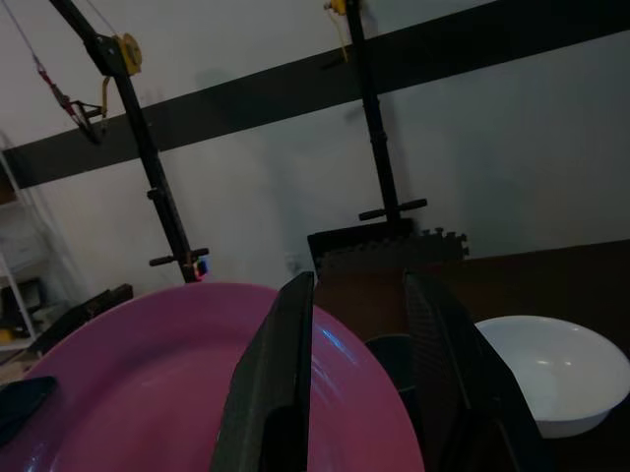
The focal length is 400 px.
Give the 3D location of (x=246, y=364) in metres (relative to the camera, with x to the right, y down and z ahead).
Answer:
(-0.014, 0.025, 0.075)

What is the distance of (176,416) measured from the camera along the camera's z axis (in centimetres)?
17.6

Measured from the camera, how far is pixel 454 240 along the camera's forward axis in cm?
115.9

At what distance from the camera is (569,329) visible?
1.367 ft

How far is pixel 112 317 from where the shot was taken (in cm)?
19.2

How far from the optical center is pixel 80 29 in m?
1.071

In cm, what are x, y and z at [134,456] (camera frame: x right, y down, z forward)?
(-7.9, 9.6, 16.7)

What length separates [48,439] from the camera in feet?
0.550

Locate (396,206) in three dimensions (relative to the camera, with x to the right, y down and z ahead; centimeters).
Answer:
(23.9, -7.5, 123.3)

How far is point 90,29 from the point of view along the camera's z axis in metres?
1.085

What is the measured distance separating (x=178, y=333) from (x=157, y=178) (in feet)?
3.876

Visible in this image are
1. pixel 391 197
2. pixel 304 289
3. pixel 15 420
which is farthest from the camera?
pixel 391 197

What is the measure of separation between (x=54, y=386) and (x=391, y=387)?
5.86 inches

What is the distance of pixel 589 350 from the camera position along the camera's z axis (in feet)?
1.307

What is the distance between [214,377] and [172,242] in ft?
3.964

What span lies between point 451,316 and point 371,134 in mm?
1144

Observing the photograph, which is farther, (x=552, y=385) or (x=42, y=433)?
(x=552, y=385)

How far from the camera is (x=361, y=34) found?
43.88 inches

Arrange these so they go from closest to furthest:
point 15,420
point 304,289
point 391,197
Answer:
1. point 304,289
2. point 15,420
3. point 391,197

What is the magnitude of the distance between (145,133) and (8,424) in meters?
1.258

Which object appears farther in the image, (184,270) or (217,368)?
(184,270)

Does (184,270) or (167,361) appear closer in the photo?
(167,361)
